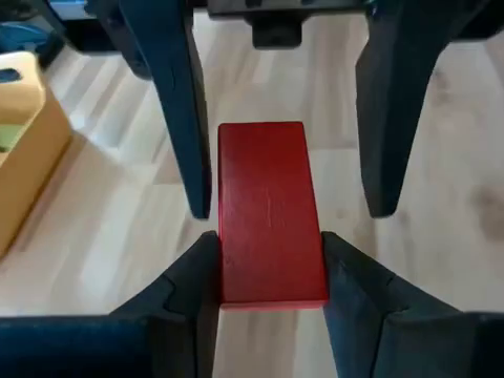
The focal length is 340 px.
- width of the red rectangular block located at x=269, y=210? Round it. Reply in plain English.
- The red rectangular block located at x=269, y=210: about 0.03 m.
